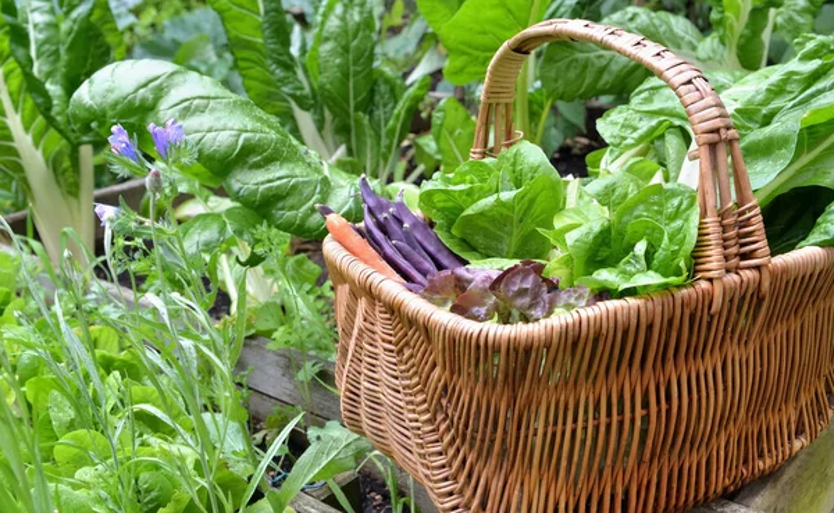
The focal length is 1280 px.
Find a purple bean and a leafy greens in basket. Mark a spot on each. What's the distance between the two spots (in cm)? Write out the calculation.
Purple bean: pixel (391, 252), depth ≈ 100.6 cm
Leafy greens in basket: pixel (567, 223), depth ≈ 97.5 cm
Gap in the image plane ≈ 13.7 cm
Depth gap = 100.6 - 97.5 = 3.1 cm
Distance = sqrt(gap in the image plane^2 + depth gap^2) = sqrt(13.7^2 + 3.1^2) = 14.0 cm
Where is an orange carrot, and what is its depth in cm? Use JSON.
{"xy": [355, 242], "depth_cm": 100.3}
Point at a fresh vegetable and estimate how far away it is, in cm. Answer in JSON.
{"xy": [223, 141], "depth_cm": 119.8}
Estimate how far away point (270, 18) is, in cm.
159.8
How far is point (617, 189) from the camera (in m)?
1.013
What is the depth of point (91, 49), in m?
1.605
